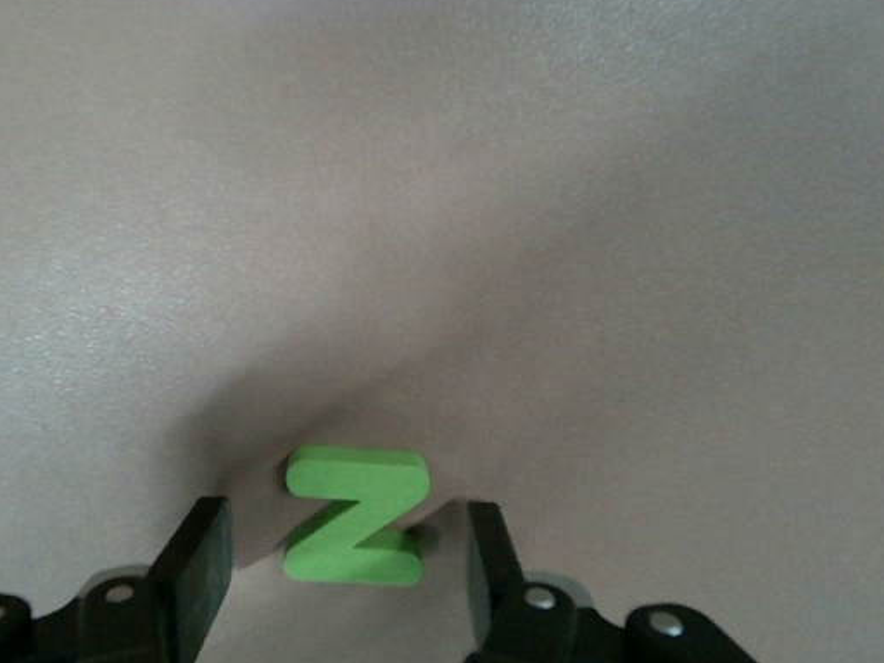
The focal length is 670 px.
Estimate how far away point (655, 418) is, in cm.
15.6
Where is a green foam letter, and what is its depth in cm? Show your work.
Location: (342, 546)
Edges: (353, 583), (359, 450)
Apparent span = √((359 − 353)² + (583 − 450)²) = 133 px
Physical span ≈ 3.1 cm
Distance from the camera = focal length × physical span ÷ apparent span = 670 × 3.1 ÷ 133 = 15.6 cm
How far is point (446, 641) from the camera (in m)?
0.166
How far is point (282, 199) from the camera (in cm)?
14.6
